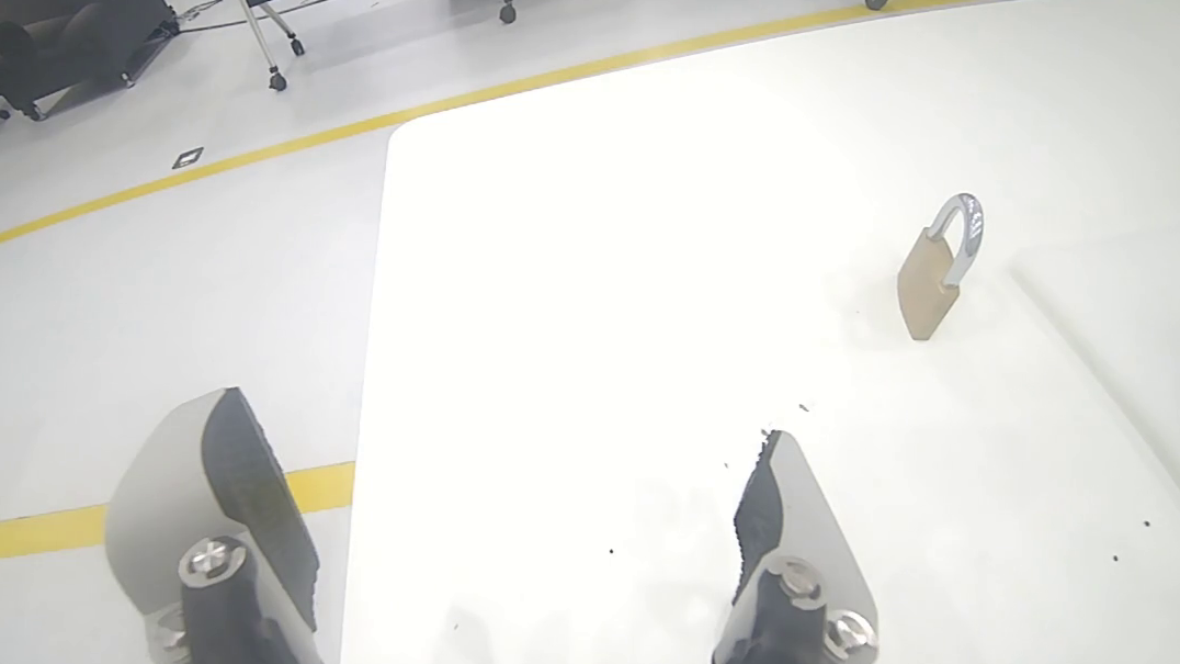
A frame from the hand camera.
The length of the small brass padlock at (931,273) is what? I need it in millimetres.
Around 65 mm.

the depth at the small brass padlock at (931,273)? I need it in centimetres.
Around 23.7 cm.

